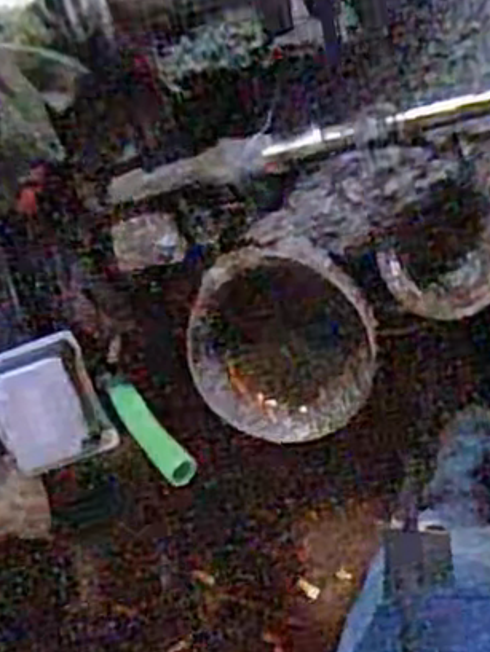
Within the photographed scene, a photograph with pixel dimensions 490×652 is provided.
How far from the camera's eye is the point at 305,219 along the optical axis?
0.619 m

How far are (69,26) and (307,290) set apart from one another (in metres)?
0.217

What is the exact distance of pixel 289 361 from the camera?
0.664 m

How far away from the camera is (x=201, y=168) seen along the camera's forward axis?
2.023 ft

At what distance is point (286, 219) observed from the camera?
621 millimetres

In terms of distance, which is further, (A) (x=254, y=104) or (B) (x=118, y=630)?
(B) (x=118, y=630)

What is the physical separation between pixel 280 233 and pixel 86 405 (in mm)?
179

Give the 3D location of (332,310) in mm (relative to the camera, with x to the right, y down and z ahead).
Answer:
(55, -10, 658)

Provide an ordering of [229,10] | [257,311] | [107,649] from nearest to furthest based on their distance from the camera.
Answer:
[229,10]
[257,311]
[107,649]

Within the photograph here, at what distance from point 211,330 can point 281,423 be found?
76mm

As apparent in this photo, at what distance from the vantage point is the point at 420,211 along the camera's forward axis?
62.2 cm

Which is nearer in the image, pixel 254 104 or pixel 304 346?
pixel 254 104

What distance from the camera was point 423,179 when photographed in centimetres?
61.4

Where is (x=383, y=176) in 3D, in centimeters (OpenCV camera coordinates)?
(8.1, -8.7, 60.6)

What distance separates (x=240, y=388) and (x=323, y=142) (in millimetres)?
166

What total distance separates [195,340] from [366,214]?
0.431ft

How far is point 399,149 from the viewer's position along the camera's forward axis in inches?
23.65

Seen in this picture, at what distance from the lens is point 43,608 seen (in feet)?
4.431

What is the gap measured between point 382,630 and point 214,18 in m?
0.340

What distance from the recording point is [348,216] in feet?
2.012

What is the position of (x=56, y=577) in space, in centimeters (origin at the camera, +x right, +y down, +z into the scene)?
(-24.2, 32.5, 135.6)

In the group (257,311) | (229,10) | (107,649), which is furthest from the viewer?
(107,649)
